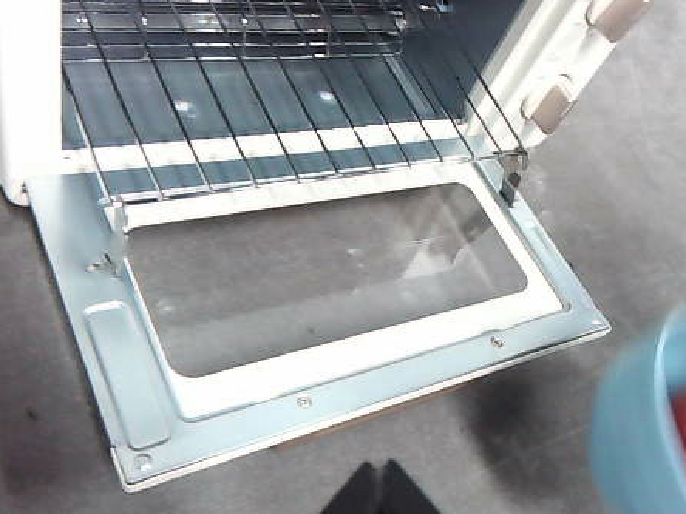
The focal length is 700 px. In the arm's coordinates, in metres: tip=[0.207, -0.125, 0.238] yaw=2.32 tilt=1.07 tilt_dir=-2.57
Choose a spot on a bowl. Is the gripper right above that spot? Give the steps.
Bowl: pixel (649, 463)
Where the gripper would land: below the picture
Error right in the picture ≈ 0.158 m
Error up in the picture ≈ 0.085 m
Picture right, in the arm's axes = (cos(yaw), sin(yaw)) = (cos(2.32), sin(2.32)) = (-0.681, 0.732)
Picture up, in the arm's axes = (-sin(yaw), cos(yaw)) = (-0.732, -0.681)
Move = error right × picture right + error up × picture up = 0.158 × (-0.681, 0.732) + 0.085 × (-0.732, -0.681) = (-0.170, 0.058) m
Target = tip + move = (0.207, -0.125) + (-0.170, 0.058) = (0.037, -0.067) m
Length of the move = √((-0.170)² + 0.058²) = 0.180 m
Lined up (within 0.02 m)? 0.180 ≥ 0.02, so no
